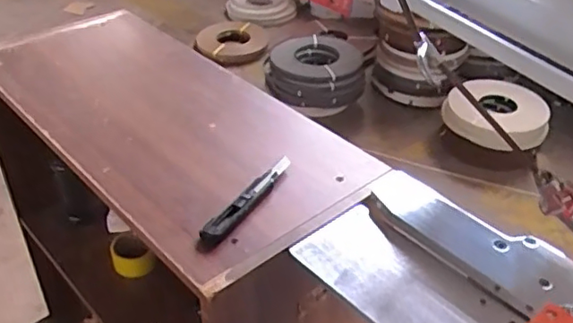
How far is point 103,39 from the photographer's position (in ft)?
4.391

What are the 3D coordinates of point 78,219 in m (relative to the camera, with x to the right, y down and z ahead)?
(-0.510, 0.141, 1.448)

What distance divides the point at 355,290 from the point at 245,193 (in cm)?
21.2

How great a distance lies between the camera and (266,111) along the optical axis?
1.065m

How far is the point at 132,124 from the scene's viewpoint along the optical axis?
101.5cm

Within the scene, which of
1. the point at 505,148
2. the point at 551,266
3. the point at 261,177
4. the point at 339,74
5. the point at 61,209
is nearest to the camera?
the point at 551,266

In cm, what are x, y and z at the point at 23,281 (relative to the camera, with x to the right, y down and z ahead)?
(-94.9, 43.1, 213.4)

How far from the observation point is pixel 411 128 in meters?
2.748

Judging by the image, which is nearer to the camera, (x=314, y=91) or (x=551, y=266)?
(x=551, y=266)

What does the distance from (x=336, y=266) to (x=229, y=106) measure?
451mm

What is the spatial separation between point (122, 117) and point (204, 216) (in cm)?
33.2

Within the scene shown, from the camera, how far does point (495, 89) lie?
267.8 centimetres

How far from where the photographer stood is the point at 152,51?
1.313 meters

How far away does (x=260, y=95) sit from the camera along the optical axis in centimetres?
109.8

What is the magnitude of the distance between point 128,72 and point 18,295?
1.265 meters

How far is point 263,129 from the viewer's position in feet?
3.369

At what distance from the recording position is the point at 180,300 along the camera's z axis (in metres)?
1.304

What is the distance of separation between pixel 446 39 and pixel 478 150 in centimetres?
51.8

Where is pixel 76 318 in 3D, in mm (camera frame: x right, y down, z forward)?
(-574, 430, 1617)

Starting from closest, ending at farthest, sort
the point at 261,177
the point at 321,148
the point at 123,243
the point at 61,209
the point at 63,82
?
the point at 261,177, the point at 321,148, the point at 63,82, the point at 123,243, the point at 61,209

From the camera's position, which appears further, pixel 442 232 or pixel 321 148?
pixel 321 148

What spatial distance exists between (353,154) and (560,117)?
78.11 inches
